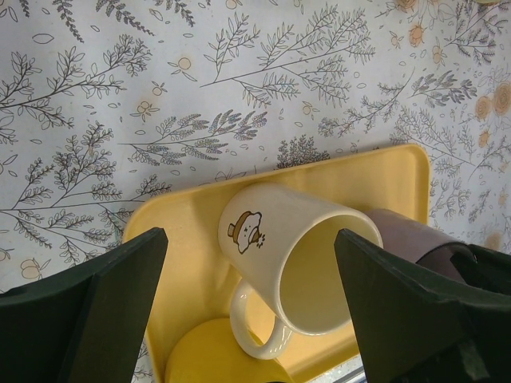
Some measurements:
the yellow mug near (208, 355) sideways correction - left by 3.0 centimetres
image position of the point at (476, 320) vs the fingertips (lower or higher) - lower
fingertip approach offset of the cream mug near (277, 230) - 1.8 centimetres
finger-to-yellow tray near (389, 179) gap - 22.4 centimetres
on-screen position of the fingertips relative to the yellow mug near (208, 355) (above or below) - above
